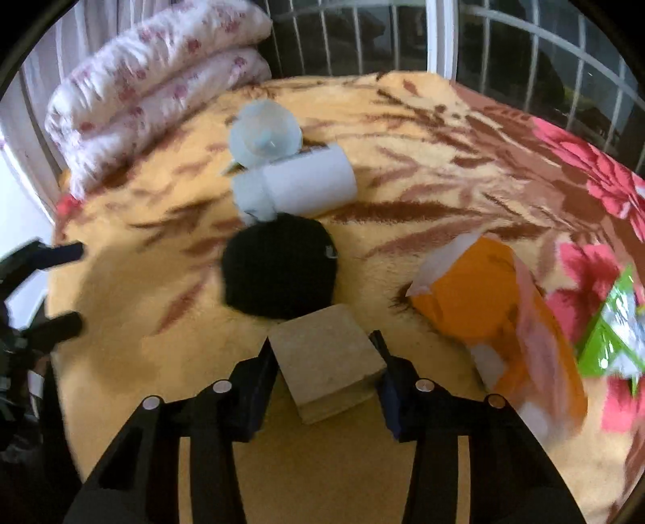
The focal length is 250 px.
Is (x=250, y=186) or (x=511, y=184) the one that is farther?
(x=511, y=184)

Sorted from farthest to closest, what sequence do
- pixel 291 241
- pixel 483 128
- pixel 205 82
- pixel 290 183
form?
pixel 205 82 > pixel 483 128 > pixel 290 183 > pixel 291 241

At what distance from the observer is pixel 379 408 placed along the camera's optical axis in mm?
104

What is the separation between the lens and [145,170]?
11.81 inches

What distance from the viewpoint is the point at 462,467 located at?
0.078 m

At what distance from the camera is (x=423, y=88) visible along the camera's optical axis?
30.1cm

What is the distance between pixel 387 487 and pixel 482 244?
0.375 feet

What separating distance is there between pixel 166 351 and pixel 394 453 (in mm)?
129

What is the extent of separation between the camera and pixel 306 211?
0.503 feet

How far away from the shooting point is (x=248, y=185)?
144 mm

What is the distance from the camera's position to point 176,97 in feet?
1.103

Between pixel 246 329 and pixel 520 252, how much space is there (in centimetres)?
19.0

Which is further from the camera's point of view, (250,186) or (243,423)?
(250,186)

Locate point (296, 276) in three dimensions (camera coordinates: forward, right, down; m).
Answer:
(0.113, -0.013, -0.002)

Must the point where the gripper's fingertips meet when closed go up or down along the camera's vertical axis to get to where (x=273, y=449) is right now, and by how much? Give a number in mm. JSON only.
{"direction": "down", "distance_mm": 40}

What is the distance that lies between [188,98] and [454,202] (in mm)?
535

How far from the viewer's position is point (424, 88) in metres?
0.300

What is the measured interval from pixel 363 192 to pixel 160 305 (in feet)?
0.548

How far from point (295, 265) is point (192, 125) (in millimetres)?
421

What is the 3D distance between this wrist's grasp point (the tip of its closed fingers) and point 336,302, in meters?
0.027

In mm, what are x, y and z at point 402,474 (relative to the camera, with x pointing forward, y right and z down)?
(82, 35, 87)

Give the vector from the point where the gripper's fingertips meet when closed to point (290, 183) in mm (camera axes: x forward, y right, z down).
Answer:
(14, -23, -96)

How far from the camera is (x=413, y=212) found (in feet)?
0.543

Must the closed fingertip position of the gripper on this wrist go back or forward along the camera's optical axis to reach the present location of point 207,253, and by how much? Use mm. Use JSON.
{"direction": "forward", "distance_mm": 43}

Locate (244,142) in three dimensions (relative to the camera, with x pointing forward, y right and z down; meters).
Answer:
(0.179, -0.068, -0.116)

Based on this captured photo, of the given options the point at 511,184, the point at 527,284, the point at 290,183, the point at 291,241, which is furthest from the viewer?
the point at 511,184

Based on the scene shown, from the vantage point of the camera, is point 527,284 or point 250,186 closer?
point 527,284
